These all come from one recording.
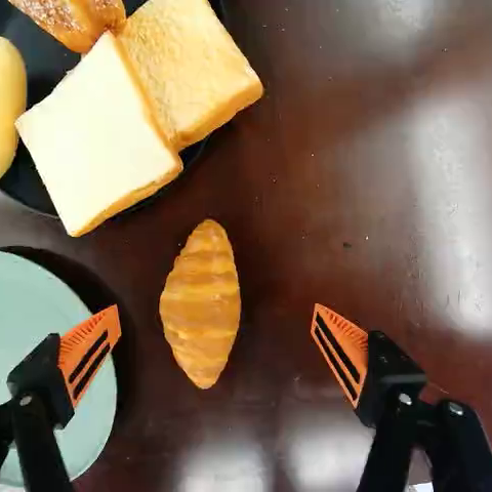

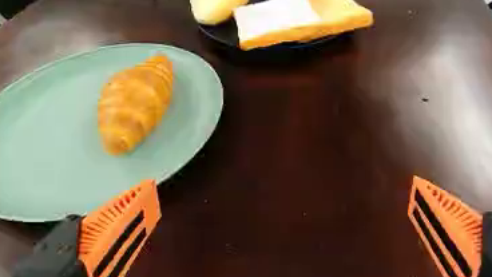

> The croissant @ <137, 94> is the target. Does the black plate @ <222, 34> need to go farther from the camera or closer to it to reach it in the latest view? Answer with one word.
closer
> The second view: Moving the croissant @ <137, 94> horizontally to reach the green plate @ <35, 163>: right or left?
left
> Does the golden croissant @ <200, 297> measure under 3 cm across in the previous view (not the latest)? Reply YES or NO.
NO.
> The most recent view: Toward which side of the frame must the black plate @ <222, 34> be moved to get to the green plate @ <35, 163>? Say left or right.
left
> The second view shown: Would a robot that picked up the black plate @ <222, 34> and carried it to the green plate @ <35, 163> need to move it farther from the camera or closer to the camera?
closer
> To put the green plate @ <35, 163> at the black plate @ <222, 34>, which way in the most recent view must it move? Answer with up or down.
up
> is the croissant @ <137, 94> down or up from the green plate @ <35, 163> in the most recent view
up
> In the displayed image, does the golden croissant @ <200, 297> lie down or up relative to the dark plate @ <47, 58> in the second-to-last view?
down
